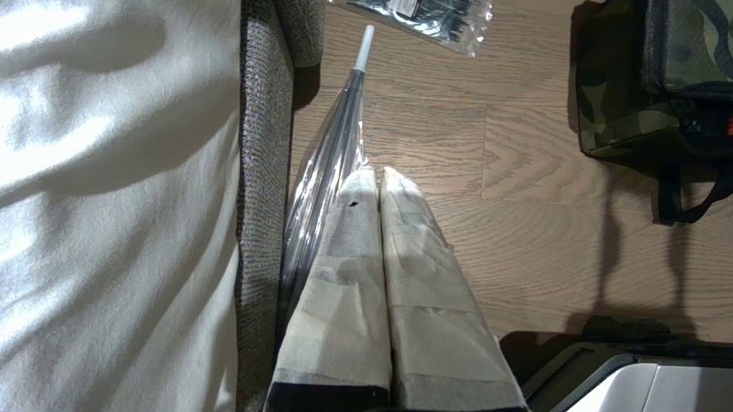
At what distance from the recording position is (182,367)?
0.729 feet

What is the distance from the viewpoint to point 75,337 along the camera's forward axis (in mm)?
137

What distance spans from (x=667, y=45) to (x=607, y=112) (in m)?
0.125

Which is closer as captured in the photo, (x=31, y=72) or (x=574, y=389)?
(x=31, y=72)

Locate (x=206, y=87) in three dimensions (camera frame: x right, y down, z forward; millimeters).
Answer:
(-78, -57, 226)

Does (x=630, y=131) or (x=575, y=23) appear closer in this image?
(x=630, y=131)

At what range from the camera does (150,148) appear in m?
0.174

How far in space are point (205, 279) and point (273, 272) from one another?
220 millimetres

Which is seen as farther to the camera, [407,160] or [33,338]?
[407,160]

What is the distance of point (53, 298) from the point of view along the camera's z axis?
0.125m

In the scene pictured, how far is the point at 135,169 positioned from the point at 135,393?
89mm

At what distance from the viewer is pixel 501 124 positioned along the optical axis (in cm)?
67.5

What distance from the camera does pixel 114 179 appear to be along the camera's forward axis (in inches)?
5.99

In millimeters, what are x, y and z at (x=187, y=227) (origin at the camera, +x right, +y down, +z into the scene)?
(-80, 10, 208)

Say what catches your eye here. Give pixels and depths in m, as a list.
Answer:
- bag (705, 32): 0.505 m

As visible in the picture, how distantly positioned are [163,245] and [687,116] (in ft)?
1.800

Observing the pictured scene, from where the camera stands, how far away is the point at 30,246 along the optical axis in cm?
11.8

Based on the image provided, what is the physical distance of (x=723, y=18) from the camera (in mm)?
507
